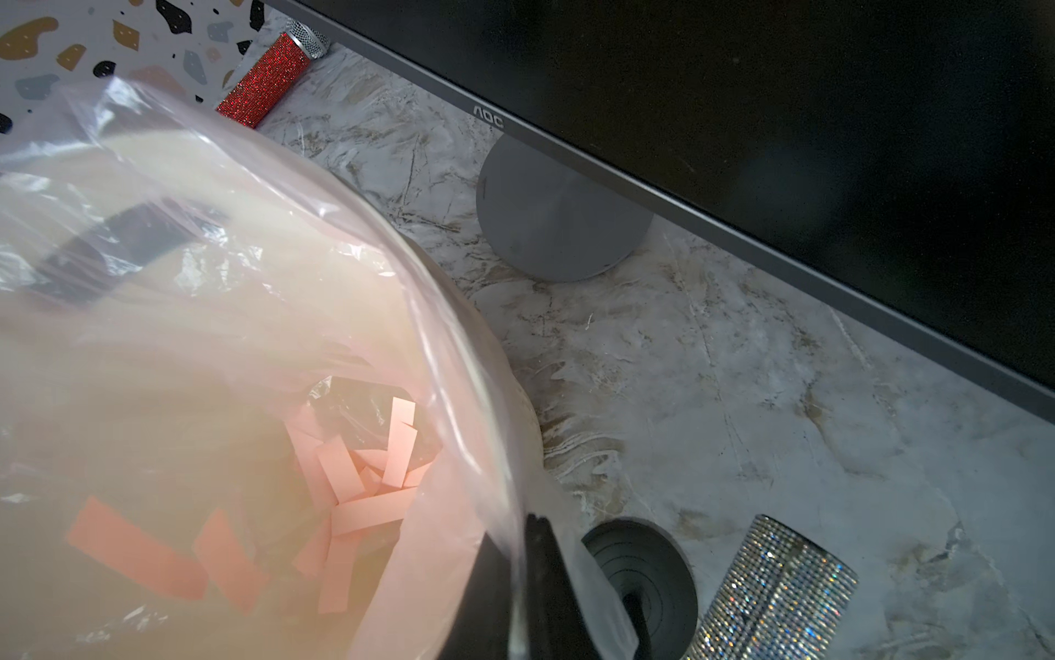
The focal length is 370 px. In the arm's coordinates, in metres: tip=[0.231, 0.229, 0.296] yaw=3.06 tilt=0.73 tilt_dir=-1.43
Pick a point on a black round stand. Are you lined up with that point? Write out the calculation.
Black round stand: at (558, 225)
Spot straight below the gripper: (577, 456)
Offset right in the picture ≈ -0.012 m
Offset up in the picture ≈ 0.223 m
Picture right, in the arm's axes = (cos(yaw), sin(yaw)) = (cos(3.06), sin(3.06)) = (-0.997, 0.082)
Picture up, in the arm's axes = (-sin(yaw), cos(yaw)) = (-0.082, -0.997)
Move = offset right × picture right + offset up × picture up = -0.012 × (-0.997, 0.082) + 0.223 × (-0.082, -0.997) = (-0.006, -0.223) m
New position = tip + move = (0.231, 0.229) + (-0.006, -0.223) = (0.225, 0.006) m
Length of the move = √((-0.006)² + (-0.223)²) = 0.223 m
Lined up (within 0.02 m)? 0.223 ≥ 0.02, so no
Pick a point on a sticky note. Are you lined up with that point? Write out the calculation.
Sticky note: at (100, 534)
Spot straight below the gripper: (577, 456)
Offset right in the picture ≈ -0.234 m
Offset up in the picture ≈ -0.026 m
Picture right, in the arm's axes = (cos(yaw), sin(yaw)) = (cos(3.06), sin(3.06)) = (-0.997, 0.082)
Picture up, in the arm's axes = (-sin(yaw), cos(yaw)) = (-0.082, -0.997)
Move = offset right × picture right + offset up × picture up = -0.234 × (-0.997, 0.082) + (-0.026) × (-0.082, -0.997) = (0.235, 0.007) m
New position = tip + move = (0.231, 0.229) + (0.235, 0.007) = (0.466, 0.236) m
Length of the move = √(0.235² + 0.007²) = 0.235 m
Lined up (within 0.02 m)? 0.235 ≥ 0.02, so no
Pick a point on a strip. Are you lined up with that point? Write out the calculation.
Strip: at (331, 452)
Spot straight below the gripper: (577, 456)
Offset right in the picture ≈ -0.193 m
Offset up in the picture ≈ 0.006 m
Picture right, in the arm's axes = (cos(yaw), sin(yaw)) = (cos(3.06), sin(3.06)) = (-0.997, 0.082)
Picture up, in the arm's axes = (-sin(yaw), cos(yaw)) = (-0.082, -0.997)
Move = offset right × picture right + offset up × picture up = -0.193 × (-0.997, 0.082) + 0.006 × (-0.082, -0.997) = (0.192, -0.022) m
New position = tip + move = (0.231, 0.229) + (0.192, -0.022) = (0.423, 0.207) m
Length of the move = √(0.192² + (-0.022)²) = 0.193 m
Lined up (within 0.02 m)? 0.193 ≥ 0.02, so no
